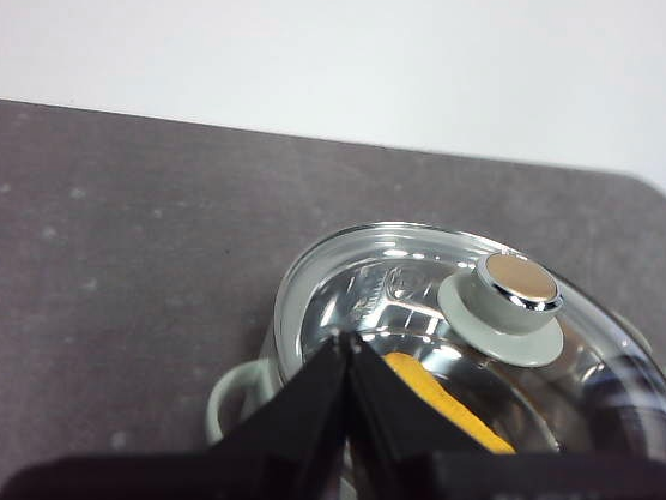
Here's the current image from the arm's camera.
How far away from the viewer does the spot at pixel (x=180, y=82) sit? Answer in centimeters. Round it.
Around 72 cm.
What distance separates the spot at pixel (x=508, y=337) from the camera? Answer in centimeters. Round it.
About 28 cm from the camera.
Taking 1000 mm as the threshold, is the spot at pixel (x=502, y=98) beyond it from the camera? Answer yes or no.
no
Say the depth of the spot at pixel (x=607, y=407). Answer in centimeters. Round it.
Its depth is about 35 cm.
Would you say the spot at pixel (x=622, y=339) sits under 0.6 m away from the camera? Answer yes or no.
yes
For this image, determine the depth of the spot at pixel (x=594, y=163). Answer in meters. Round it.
I'd say 1.00 m.
